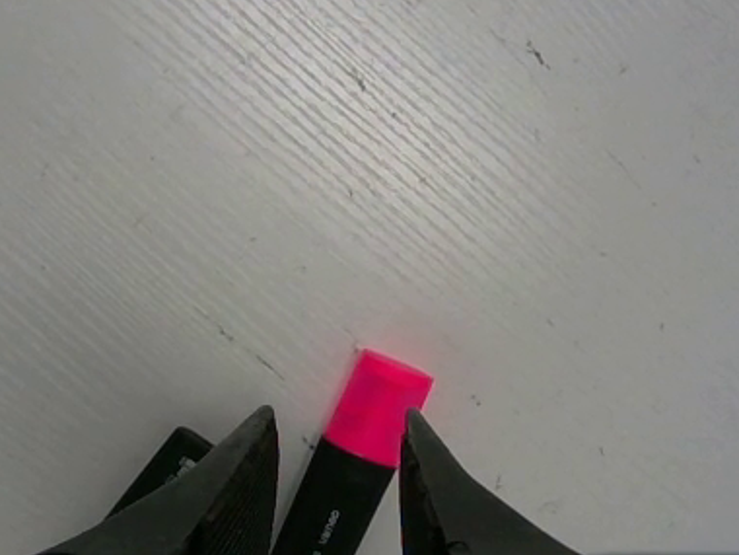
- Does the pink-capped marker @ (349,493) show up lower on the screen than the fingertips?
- Yes.
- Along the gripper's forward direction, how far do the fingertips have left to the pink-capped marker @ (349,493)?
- I'd say 3.8 centimeters.
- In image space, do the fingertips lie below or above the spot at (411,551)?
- The fingertips appear above the spot at (411,551) in the photo.
